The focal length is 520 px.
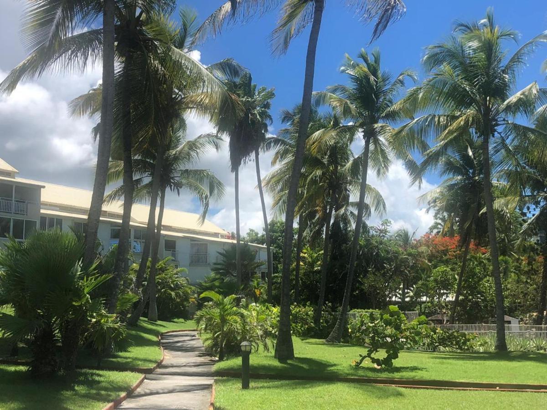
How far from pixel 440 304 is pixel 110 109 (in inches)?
1095

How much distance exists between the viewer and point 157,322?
30484 mm

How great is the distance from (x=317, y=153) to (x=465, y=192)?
8.79 meters

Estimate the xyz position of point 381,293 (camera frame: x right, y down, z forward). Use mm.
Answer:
(7130, 5809, 33938)

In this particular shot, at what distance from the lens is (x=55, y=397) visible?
839 cm

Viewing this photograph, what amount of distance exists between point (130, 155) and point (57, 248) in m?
6.83

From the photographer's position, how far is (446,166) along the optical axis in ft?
87.3

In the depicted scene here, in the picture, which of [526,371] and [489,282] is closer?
[526,371]

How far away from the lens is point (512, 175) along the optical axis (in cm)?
2002

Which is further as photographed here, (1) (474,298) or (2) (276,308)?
(1) (474,298)

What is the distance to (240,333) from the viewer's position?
50.4 ft

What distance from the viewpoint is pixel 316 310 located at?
2630cm

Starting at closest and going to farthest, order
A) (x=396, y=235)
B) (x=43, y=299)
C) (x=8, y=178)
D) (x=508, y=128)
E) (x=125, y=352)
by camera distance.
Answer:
(x=43, y=299) < (x=125, y=352) < (x=508, y=128) < (x=8, y=178) < (x=396, y=235)

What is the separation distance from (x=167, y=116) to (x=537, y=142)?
13.1 m

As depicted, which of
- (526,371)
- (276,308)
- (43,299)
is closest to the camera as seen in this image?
(43,299)

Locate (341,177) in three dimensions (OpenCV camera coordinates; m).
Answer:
(3.47, -1.40, 26.22)

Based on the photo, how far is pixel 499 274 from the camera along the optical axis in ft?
60.7

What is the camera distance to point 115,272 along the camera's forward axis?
14234 mm

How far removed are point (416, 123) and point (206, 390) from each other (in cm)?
1280

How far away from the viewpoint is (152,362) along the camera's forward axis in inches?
557

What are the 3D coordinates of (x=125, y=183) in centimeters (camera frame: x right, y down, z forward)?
(-495, -72, 1720)

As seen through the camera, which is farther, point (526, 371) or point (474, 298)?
point (474, 298)

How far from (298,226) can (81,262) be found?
19821mm
